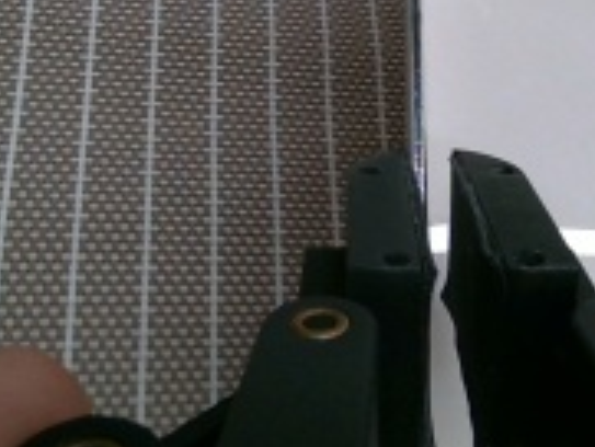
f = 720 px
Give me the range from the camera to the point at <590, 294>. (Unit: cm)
About 7.5 centimeters
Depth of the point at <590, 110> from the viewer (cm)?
About 15.6 centimeters
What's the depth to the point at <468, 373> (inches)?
About 3.5 inches
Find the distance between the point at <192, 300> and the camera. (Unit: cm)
About 14.0 centimeters
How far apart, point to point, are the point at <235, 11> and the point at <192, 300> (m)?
About 0.067 meters
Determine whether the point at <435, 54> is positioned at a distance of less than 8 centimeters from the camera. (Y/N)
N
